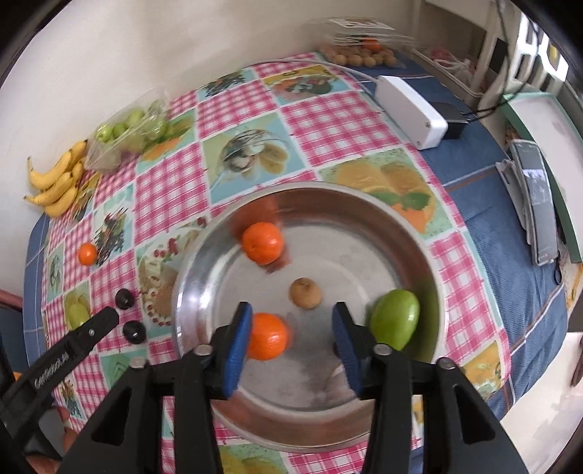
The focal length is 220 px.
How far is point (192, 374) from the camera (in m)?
0.061
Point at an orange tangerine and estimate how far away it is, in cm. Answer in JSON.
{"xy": [268, 336], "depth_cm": 15.7}
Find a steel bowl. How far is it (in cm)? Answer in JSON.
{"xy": [412, 233], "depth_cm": 16.4}
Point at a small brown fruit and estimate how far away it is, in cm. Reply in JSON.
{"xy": [305, 292], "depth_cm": 17.4}
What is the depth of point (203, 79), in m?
0.330
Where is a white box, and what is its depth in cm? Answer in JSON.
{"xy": [412, 109], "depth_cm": 19.9}
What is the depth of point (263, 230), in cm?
18.8
